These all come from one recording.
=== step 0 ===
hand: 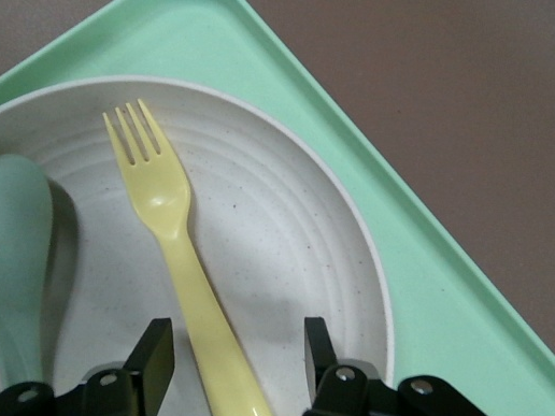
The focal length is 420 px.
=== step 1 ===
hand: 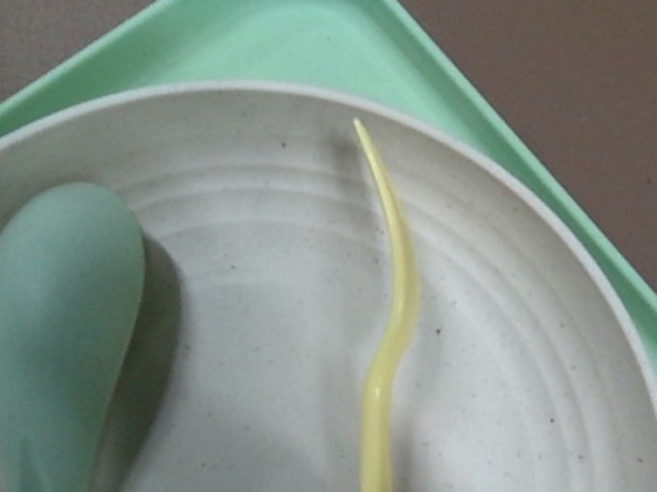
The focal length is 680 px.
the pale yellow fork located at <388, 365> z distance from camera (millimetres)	169
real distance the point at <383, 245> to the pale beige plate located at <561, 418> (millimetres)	63
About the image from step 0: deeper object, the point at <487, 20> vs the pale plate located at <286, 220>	point at <487, 20>
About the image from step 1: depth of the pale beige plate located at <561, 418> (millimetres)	157
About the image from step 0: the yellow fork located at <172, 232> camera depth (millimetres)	172
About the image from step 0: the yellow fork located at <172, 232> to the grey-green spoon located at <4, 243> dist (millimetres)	61
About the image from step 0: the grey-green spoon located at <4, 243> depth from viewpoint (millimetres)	150
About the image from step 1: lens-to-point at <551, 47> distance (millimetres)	200
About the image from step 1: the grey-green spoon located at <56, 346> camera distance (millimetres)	159
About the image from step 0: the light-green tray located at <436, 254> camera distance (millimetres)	188
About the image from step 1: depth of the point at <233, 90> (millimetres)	168
